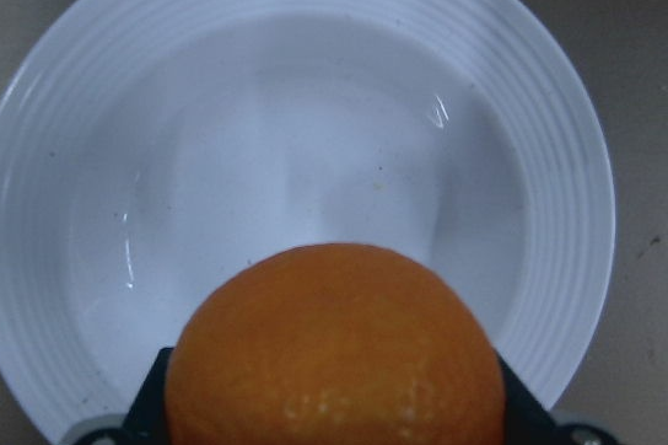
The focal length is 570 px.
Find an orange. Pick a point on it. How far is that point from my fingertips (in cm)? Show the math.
Where the fingertips would meet: at (322, 370), depth: about 16.0 cm
Orange: at (337, 352), depth: about 11.3 cm
Ahead = object depth - fingertip depth = 11.3 - 16.0 = -4.7 cm
Right of the fingertips: about -0.1 cm
Down from the fingertips: about -2.1 cm
Straight-line distance = sqrt(ahead^2 + right^2 + down^2) = sqrt((-4.7)^2 + (-0.1)^2 + (-2.1)^2) = 5.1 cm
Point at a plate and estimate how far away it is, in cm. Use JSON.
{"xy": [273, 85], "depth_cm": 19.0}
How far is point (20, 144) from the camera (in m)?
0.178
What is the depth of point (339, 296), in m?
0.125
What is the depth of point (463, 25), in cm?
18.0
